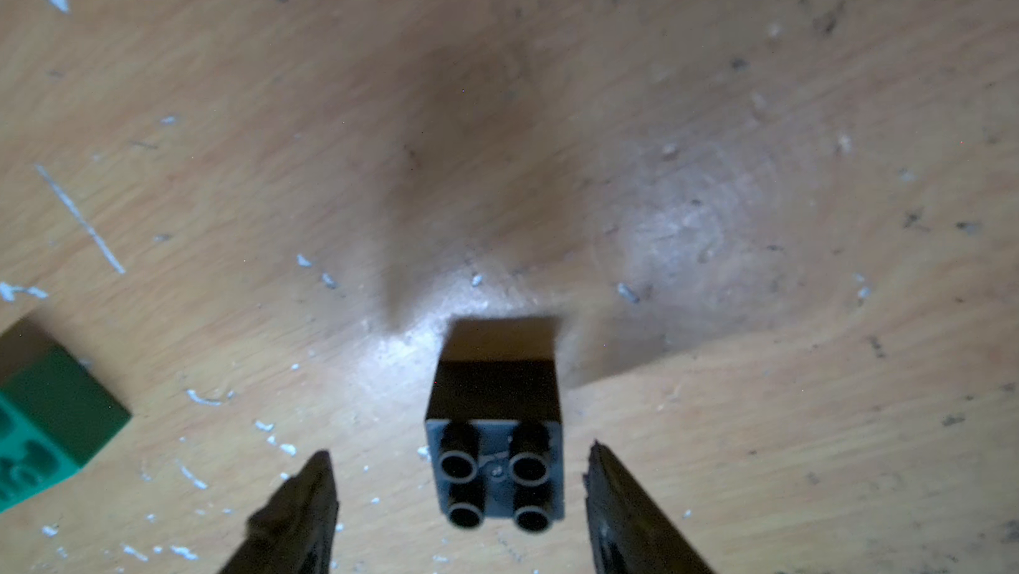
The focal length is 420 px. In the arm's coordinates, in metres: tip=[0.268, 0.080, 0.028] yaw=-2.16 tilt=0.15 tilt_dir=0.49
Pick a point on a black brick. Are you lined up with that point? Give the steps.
Black brick: pixel (495, 470)
Where the gripper would land: (452, 471)
Error right in the image ≈ 0.009 m
Error up in the image ≈ -0.001 m
Image right, in the arm's axes = (cos(yaw), sin(yaw)) = (cos(-2.16), sin(-2.16)) = (-0.556, -0.831)
Image up, in the arm's axes = (-sin(yaw), cos(yaw)) = (0.831, -0.556)
Move = error right × image right + error up × image up = 0.009 × (-0.556, -0.831) + (-0.001) × (0.831, -0.556) = (-0.006, -0.007) m
Goal = tip + move = (0.268, 0.080) + (-0.006, -0.007) = (0.262, 0.073) m
Length of the move = √((-0.006)² + (-0.007)²) = 0.009 m
Lined up (within 0.02 m)? 0.009 < 0.02, so yes
